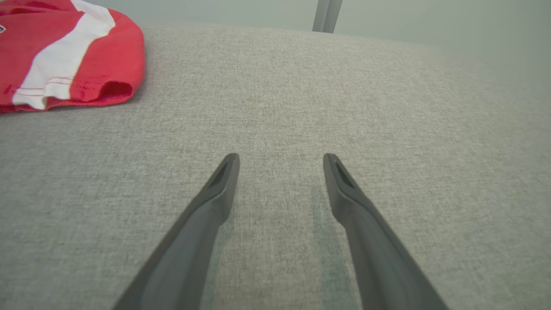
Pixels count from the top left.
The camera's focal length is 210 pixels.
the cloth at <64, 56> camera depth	151 mm
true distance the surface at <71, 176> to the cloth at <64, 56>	110 mm
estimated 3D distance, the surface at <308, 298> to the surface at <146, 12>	687 mm
